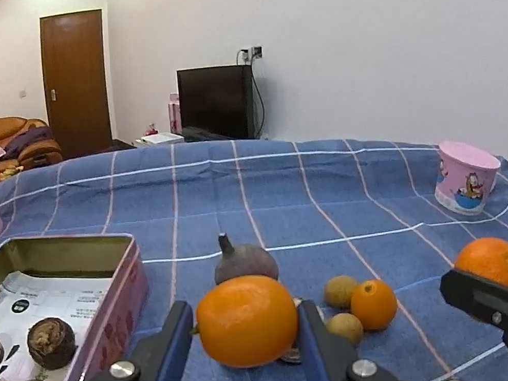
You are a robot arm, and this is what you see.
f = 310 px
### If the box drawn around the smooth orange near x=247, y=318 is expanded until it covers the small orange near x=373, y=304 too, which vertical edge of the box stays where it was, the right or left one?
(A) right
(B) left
B

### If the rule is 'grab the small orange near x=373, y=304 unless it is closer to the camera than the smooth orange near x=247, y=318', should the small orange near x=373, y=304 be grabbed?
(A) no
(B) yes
B

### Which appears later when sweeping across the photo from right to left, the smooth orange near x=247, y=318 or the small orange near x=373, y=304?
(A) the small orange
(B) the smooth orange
B

